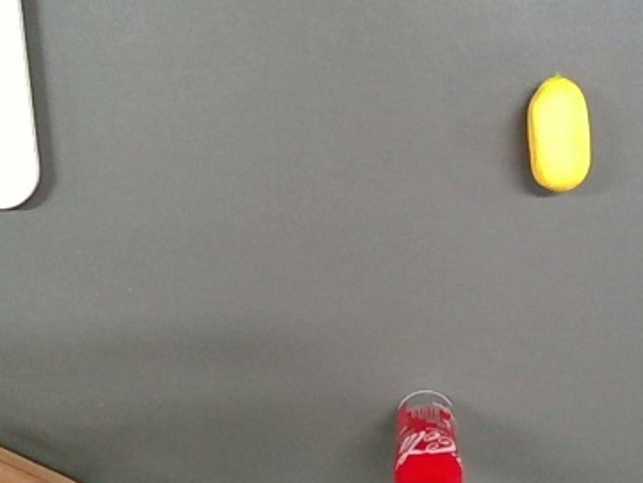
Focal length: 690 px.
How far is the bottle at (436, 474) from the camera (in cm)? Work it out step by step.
True size ≈ 5.0 cm
Endpoints: (394, 474), (462, 474)
Size in pixels = 462 − 394 = 68 px
Distance from the camera = focal length × true size / size in pixels = 690 × 5.0 / 68 = 50.7 cm
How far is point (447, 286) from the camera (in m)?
0.59
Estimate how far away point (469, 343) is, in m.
0.60
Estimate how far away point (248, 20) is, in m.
0.55
